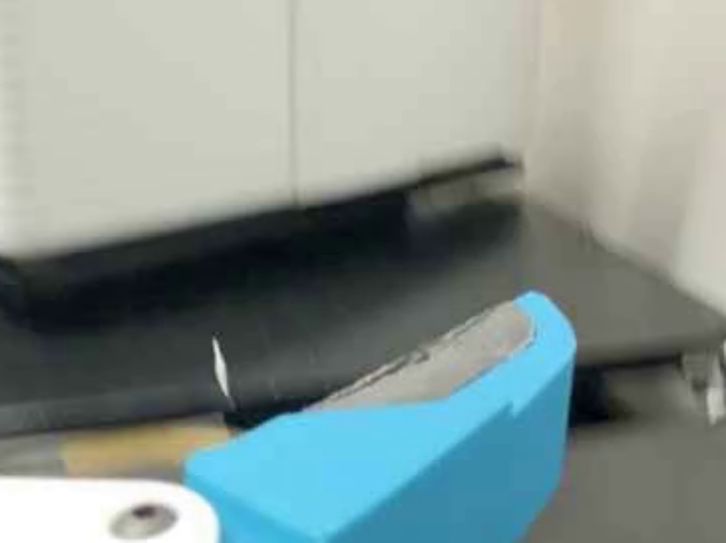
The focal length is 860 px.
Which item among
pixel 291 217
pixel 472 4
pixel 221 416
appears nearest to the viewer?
pixel 221 416

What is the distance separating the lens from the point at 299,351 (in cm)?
33.2

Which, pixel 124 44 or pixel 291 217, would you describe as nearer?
pixel 124 44

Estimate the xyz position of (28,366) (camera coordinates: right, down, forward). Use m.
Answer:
(-0.118, 0.033, 0.324)

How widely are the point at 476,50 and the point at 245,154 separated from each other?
163 mm

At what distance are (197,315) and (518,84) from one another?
0.806 ft

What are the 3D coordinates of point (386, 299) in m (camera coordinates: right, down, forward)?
(0.011, 0.012, 0.379)

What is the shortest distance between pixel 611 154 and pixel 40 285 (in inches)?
12.77

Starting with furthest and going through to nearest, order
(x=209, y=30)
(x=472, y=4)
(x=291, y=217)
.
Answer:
(x=472, y=4) → (x=291, y=217) → (x=209, y=30)

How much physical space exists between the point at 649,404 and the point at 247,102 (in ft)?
0.685

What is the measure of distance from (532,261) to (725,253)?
99mm

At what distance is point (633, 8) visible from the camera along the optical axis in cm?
46.9

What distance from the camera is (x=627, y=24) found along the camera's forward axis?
0.476 meters

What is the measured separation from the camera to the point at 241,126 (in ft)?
1.204

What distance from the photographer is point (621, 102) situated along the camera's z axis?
0.488 metres

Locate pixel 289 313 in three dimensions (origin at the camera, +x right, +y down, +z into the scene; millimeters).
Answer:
(-30, 17, 366)

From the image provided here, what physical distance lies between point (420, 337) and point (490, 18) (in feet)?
0.699

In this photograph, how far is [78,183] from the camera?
0.326m

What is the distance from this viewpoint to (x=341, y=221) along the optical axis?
43.6cm

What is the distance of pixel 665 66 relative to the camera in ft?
1.478

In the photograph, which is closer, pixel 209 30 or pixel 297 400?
pixel 297 400

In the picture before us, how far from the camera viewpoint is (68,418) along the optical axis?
290mm
